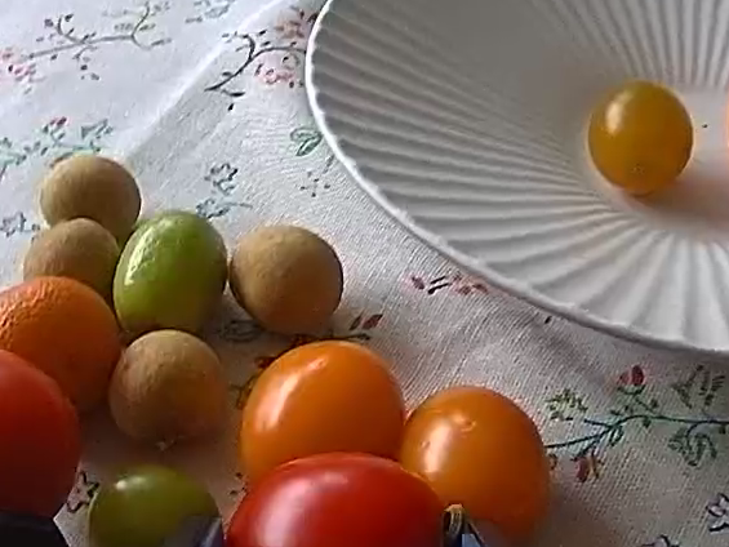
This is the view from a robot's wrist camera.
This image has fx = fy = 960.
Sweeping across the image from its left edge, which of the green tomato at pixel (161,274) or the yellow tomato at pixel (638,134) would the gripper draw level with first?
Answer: the green tomato
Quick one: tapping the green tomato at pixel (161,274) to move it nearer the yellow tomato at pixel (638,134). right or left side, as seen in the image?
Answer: left
